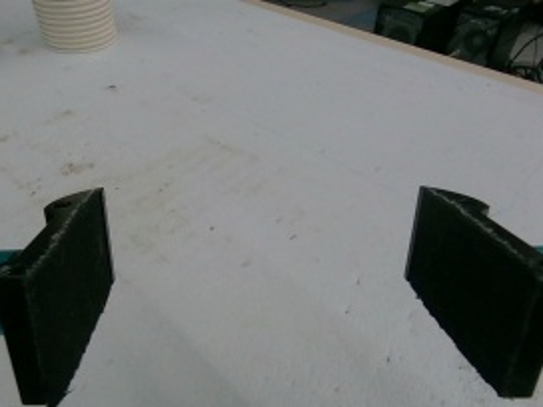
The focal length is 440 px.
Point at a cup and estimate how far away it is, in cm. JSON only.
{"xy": [76, 24], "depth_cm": 39.8}
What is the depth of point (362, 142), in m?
0.302
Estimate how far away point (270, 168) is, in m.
0.280
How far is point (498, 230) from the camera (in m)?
0.085
